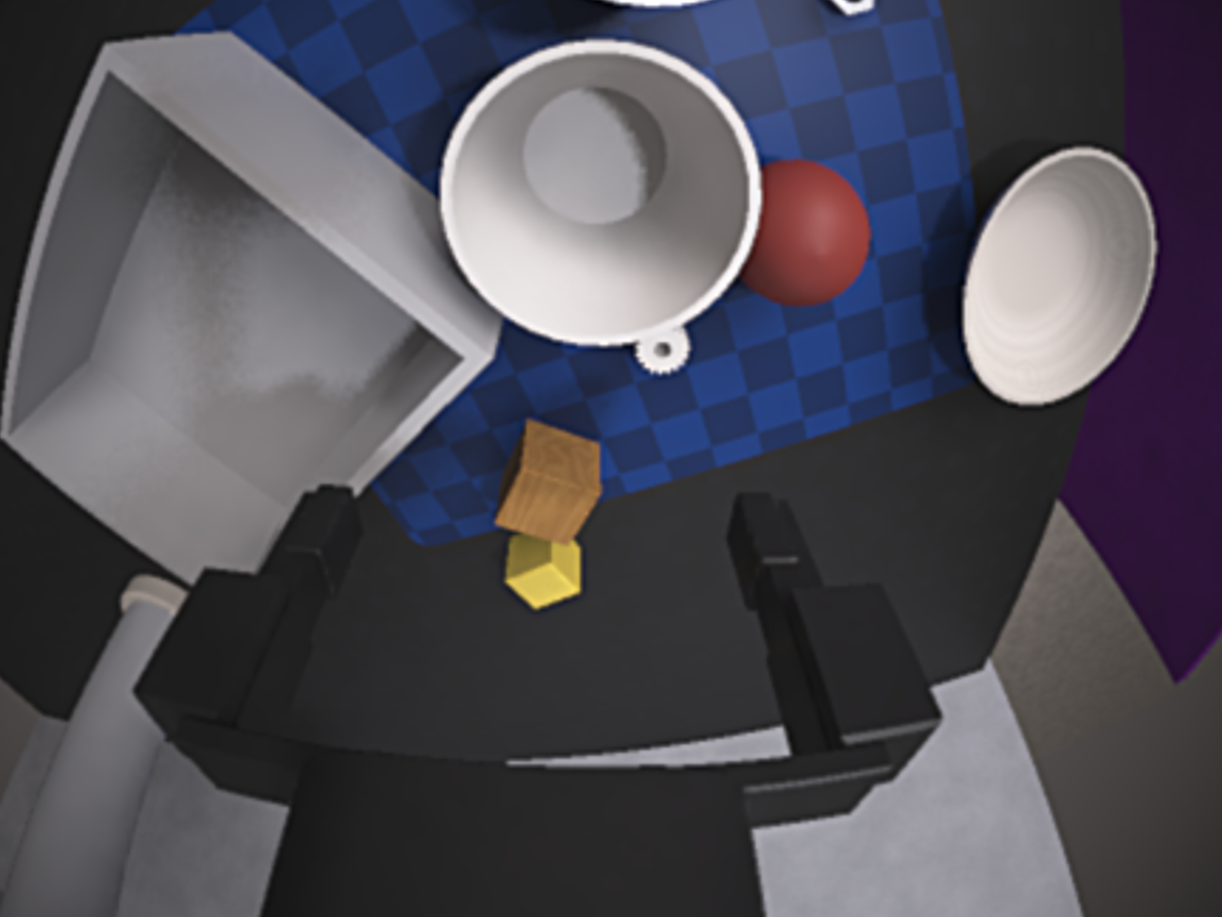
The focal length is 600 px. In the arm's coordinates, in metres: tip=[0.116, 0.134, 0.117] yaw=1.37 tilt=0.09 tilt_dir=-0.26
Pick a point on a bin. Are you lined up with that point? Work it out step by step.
Bin: pixel (227, 304)
Where the gripper would land: (557, 312)
Offset right in the image ≈ -0.161 m
Offset up in the image ≈ 0.010 m
Image right, in the arm's axes = (cos(yaw), sin(yaw)) = (cos(1.37), sin(1.37)) = (0.199, 0.980)
Image up, in the arm's axes = (-sin(yaw), cos(yaw)) = (-0.980, 0.199)
Move = offset right × image right + offset up × image up = -0.161 × (0.199, 0.980) + 0.010 × (-0.980, 0.199) = (-0.042, -0.156) m
Target = tip + move = (0.116, 0.134) + (-0.042, -0.156) = (0.074, -0.022) m
Distance to move = √((-0.042)² + (-0.156)²) = 0.162 m
Lined up (within 0.02 m)? 0.162 ≥ 0.02, so no
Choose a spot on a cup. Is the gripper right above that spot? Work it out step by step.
Cup: pixel (601, 193)
Where the gripper would land: (557, 312)
Offset right in the image ≈ 0.017 m
Offset up in the image ≈ 0.056 m
Image right, in the arm's axes = (cos(yaw), sin(yaw)) = (cos(1.37), sin(1.37)) = (0.199, 0.980)
Image up, in the arm's axes = (-sin(yaw), cos(yaw)) = (-0.980, 0.199)
Move = offset right × image right + offset up × image up = 0.017 × (0.199, 0.980) + 0.056 × (-0.980, 0.199) = (-0.051, 0.028) m
Target = tip + move = (0.116, 0.134) + (-0.051, 0.028) = (0.065, 0.162) m
Distance to move = √((-0.051)² + 0.028²) = 0.058 m
Lined up (within 0.02 m)? 0.058 ≥ 0.02, so no
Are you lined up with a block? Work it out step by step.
Block: pixel (550, 485)
Where the gripper would land: (557, 312)
Offset right in the image ≈ -0.002 m
Offset up in the image ≈ -0.067 m
Image right, in the arm's axes = (cos(yaw), sin(yaw)) = (cos(1.37), sin(1.37)) = (0.199, 0.980)
Image up, in the arm's axes = (-sin(yaw), cos(yaw)) = (-0.980, 0.199)
Move = offset right × image right + offset up × image up = -0.002 × (0.199, 0.980) + (-0.067) × (-0.980, 0.199) = (0.065, -0.015) m
Target = tip + move = (0.116, 0.134) + (0.065, -0.015) = (0.181, 0.119) m
Distance to move = √(0.065² + (-0.015)²) = 0.067 m
Lined up (within 0.02 m)? 0.067 ≥ 0.02, so no
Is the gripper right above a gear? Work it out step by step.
Gear: pixel (663, 352)
Where the gripper would land: (557, 312)
Offset right in the image ≈ 0.046 m
Offset up in the image ≈ -0.009 m
Image right, in the arm's axes = (cos(yaw), sin(yaw)) = (cos(1.37), sin(1.37)) = (0.199, 0.980)
Image up, in the arm's axes = (-sin(yaw), cos(yaw)) = (-0.980, 0.199)
Move = offset right × image right + offset up × image up = 0.046 × (0.199, 0.980) + (-0.009) × (-0.980, 0.199) = (0.018, 0.043) m
Target = tip + move = (0.116, 0.134) + (0.018, 0.043) = (0.134, 0.177) m
Distance to move = √(0.018² + 0.043²) = 0.047 m
Lined up (within 0.02 m)? 0.047 ≥ 0.02, so no
